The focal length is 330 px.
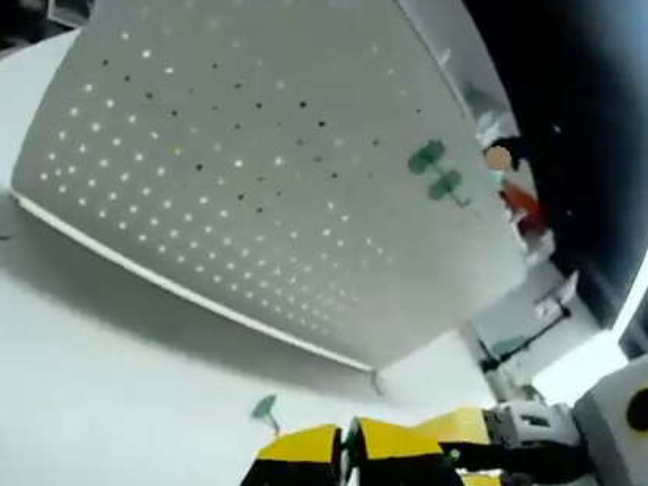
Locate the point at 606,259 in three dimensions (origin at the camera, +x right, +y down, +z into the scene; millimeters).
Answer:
(3626, 132, 3158)

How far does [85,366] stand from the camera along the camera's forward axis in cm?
22.0

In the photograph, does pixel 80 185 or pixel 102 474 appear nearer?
pixel 102 474

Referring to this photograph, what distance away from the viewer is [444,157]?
0.334 meters

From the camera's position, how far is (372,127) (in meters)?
0.295

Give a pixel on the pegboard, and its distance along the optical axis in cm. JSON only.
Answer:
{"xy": [236, 166], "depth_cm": 29.1}

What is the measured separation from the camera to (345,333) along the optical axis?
0.523 metres

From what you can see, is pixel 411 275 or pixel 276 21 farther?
pixel 411 275

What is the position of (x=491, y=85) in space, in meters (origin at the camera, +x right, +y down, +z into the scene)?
(1.678, -1.652, 2.830)

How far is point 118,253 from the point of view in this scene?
316 millimetres

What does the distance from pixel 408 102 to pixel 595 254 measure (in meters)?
4.620

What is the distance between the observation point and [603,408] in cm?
11.4

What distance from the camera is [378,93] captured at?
27.2 cm

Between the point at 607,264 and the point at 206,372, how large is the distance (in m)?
4.740

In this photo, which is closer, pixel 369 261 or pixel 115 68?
pixel 115 68

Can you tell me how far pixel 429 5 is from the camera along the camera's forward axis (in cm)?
222.0

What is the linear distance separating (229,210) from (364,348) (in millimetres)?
378

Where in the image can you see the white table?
(8, 355)

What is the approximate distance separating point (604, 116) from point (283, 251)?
3105 millimetres
